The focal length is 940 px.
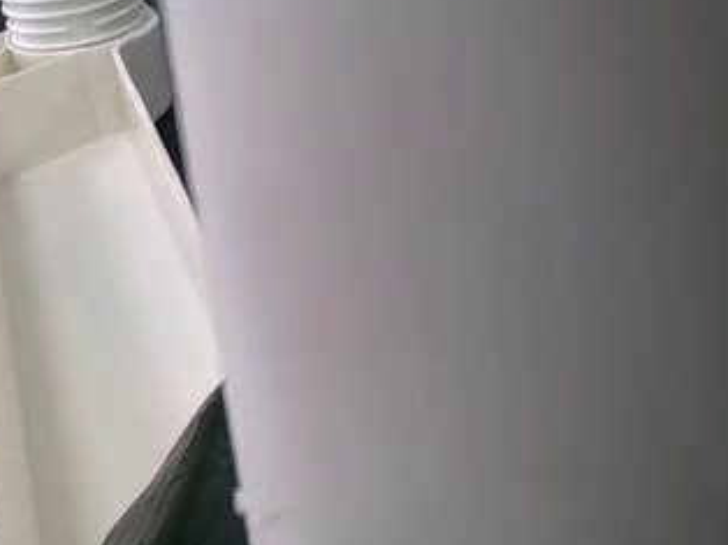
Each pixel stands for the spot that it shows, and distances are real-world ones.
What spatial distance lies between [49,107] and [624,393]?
0.331 metres

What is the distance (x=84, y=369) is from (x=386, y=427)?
208 mm

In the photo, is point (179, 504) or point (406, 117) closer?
point (406, 117)

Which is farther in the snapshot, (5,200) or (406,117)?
(5,200)

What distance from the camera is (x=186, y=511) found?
2.73 inches

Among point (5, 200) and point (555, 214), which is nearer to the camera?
point (555, 214)

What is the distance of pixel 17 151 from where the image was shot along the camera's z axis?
1.141 feet

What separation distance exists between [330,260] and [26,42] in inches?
13.08

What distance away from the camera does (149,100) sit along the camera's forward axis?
38.5 cm

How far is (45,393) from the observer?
24.2 centimetres

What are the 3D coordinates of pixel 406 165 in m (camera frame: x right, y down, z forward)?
(0.002, -0.006, 0.049)

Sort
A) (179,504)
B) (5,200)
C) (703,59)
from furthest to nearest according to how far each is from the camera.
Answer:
(5,200)
(179,504)
(703,59)

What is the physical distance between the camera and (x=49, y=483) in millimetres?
212

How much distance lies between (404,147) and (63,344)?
0.230 metres

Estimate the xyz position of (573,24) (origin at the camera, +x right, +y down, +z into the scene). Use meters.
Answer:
(0.010, -0.012, 0.043)

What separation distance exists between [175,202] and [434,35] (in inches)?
10.27

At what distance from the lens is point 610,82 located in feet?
0.143

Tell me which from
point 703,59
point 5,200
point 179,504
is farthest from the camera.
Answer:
point 5,200

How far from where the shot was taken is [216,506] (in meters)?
0.069

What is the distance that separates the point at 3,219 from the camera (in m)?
0.325

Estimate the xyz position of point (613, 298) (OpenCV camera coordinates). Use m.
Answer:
(0.013, 0.001, 0.048)

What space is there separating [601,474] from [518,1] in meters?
0.027

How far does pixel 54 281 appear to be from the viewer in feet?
0.951
